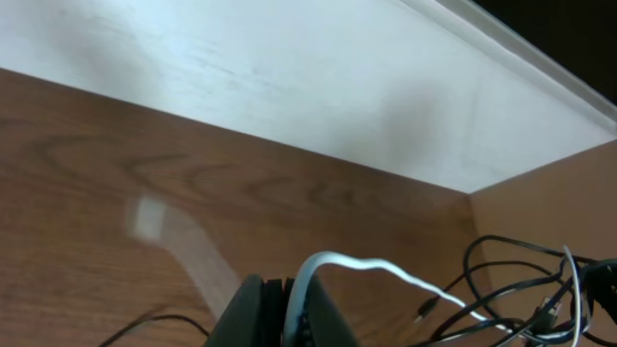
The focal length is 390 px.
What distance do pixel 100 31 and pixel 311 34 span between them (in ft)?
0.837

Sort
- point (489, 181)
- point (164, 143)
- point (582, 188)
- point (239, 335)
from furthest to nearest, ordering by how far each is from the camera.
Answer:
point (489, 181), point (582, 188), point (164, 143), point (239, 335)

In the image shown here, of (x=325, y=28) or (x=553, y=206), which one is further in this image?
(x=553, y=206)

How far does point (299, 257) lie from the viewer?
673mm

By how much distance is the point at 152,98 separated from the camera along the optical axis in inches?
22.57

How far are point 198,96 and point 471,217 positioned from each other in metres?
0.810

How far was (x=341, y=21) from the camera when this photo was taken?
18.42 inches

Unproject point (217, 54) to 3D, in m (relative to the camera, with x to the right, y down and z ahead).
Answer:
(-0.120, -0.156, 0.501)

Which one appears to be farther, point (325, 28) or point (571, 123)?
point (571, 123)

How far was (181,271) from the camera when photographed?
536mm

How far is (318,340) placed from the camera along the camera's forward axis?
0.218 ft

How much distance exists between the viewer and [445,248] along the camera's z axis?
946mm

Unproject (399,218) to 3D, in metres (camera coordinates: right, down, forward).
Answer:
(0.197, 0.098, 0.879)

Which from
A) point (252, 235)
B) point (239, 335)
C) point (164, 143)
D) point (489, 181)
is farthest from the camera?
point (489, 181)

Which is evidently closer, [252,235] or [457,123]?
[252,235]

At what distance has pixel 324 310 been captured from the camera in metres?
0.075

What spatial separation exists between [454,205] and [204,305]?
731 millimetres

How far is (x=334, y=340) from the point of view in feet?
0.218

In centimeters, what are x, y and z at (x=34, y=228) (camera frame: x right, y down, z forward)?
(-32.6, 6.5, 44.3)

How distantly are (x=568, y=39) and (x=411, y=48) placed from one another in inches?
10.88

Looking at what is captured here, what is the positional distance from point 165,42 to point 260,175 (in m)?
0.286

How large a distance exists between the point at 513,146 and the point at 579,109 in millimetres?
141

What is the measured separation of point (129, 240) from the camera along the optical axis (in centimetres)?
50.8
